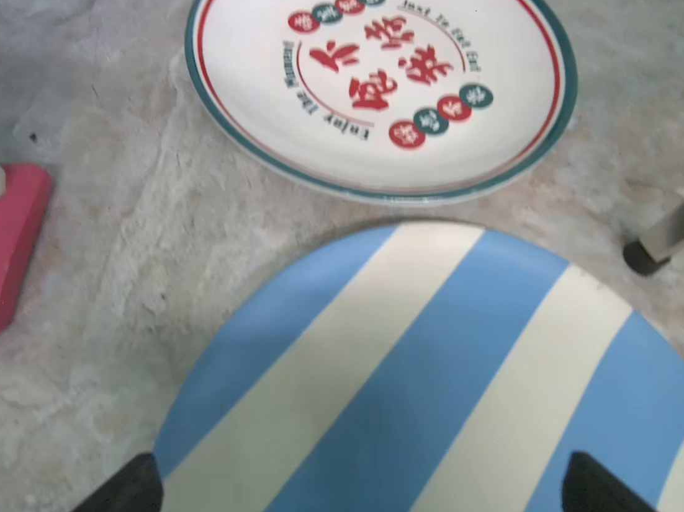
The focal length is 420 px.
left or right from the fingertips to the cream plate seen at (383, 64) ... right
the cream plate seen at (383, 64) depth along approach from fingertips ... 18.8 cm
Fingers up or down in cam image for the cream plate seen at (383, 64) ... up
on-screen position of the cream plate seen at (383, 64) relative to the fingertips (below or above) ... above
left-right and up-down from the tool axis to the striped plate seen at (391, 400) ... 1.2 cm right, 3.1 cm down
